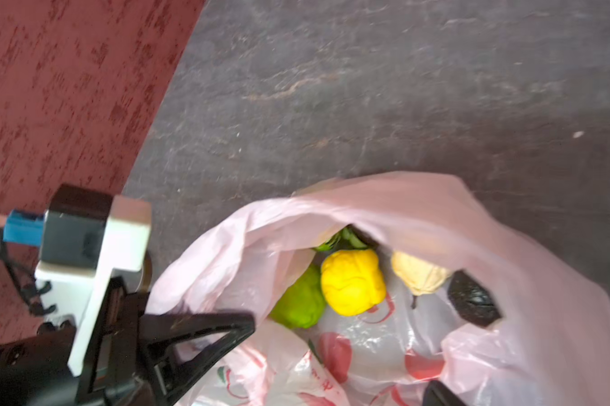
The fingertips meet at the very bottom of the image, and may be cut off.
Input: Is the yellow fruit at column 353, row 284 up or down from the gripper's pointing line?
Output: down
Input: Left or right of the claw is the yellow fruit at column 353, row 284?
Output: right
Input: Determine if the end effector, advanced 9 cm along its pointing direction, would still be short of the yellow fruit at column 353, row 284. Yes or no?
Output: yes
